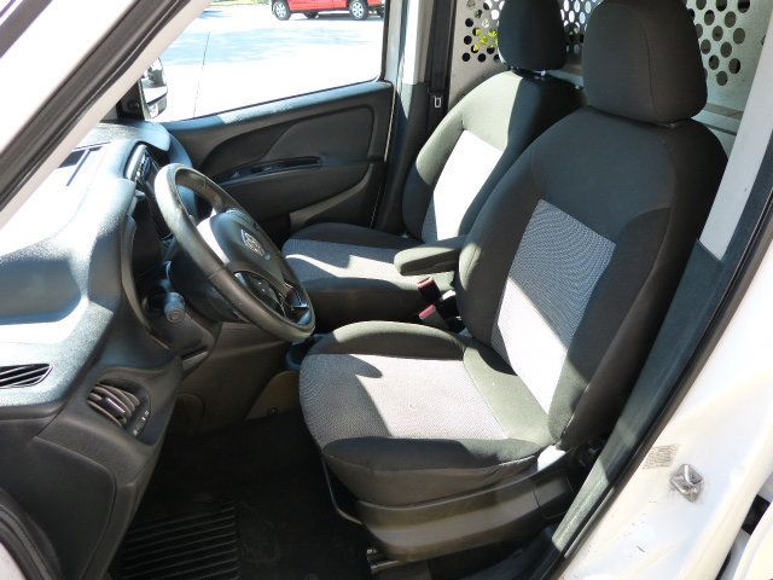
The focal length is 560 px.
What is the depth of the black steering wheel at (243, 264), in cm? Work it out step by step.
Endpoints: (163, 166), (304, 340)
Actual span ≈ 39.4 cm
Apparent span = √((304 − 163)² + (340 − 166)²) = 224 px
Distance from the camera = focal length × actual span / apparent span = 560 × 39.4 / 224 = 98.5 cm
